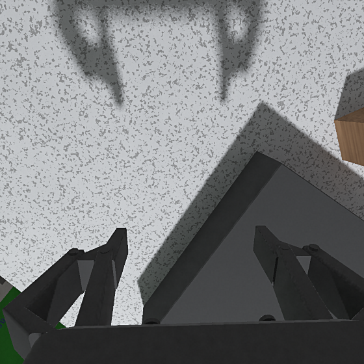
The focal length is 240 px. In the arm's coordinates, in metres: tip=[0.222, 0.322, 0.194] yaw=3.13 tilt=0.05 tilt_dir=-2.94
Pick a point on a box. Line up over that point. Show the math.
Box: pixel (227, 256)
Where the gripper would land: (179, 187)
Offset right in the image ≈ 0.038 m
Offset up in the image ≈ -0.047 m
Image right, in the arm's axes = (cos(yaw), sin(yaw)) = (cos(3.13), sin(3.13)) = (-1.000, 0.012)
Image up, in the arm's axes = (-sin(yaw), cos(yaw)) = (-0.012, -1.000)
Move = offset right · image right + offset up · image up = 0.038 · (-1.000, 0.012) + (-0.047) · (-0.012, -1.000) = (-0.037, 0.047) m
Goal = tip + move = (0.222, 0.322) + (-0.037, 0.047) = (0.185, 0.369) m
Distance to move = √((-0.037)² + 0.047²) = 0.060 m
Lined up before the move (within 0.02 m)? 0.060 ≥ 0.02, so no
